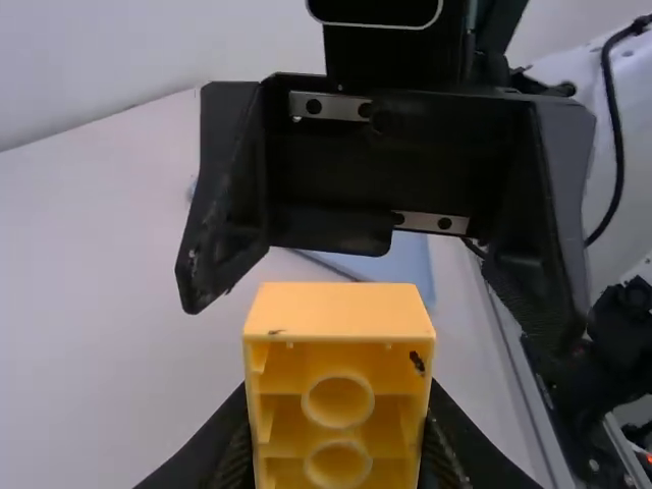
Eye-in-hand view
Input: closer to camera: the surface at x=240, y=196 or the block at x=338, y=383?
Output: The block at x=338, y=383
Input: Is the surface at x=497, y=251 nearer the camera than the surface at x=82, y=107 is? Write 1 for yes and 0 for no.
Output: 1
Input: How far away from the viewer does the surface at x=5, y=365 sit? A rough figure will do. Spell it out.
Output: Twenty-eight centimetres
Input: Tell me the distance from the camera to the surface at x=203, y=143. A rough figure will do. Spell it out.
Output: Eleven centimetres
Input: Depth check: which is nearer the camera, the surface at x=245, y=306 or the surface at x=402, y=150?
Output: The surface at x=402, y=150
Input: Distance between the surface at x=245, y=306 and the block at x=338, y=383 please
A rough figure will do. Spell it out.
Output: Thirty-six centimetres
